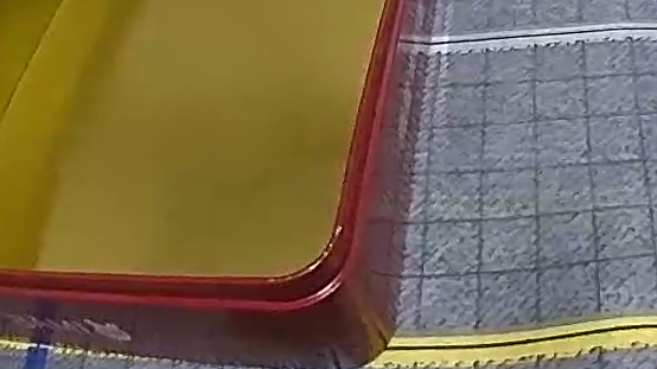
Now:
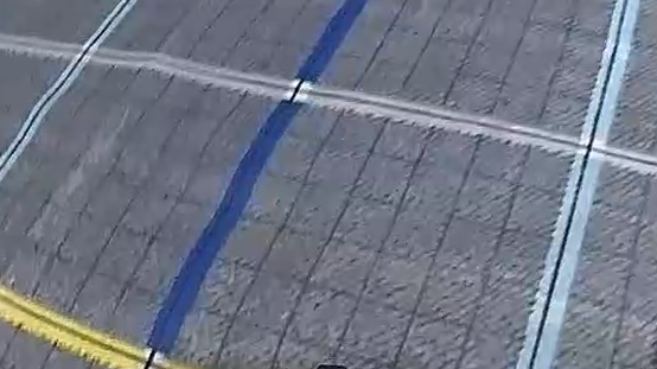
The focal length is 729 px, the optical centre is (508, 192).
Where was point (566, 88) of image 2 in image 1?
out of view
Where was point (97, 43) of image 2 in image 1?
out of view
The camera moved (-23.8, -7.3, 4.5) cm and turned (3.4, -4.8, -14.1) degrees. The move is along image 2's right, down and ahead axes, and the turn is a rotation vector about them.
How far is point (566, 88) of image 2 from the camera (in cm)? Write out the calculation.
In image 1: out of view, so can't triangulate
Depth ~ 25.0 cm
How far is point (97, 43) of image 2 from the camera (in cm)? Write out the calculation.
In image 1: out of view, so can't triangulate
Depth ~ 26.4 cm
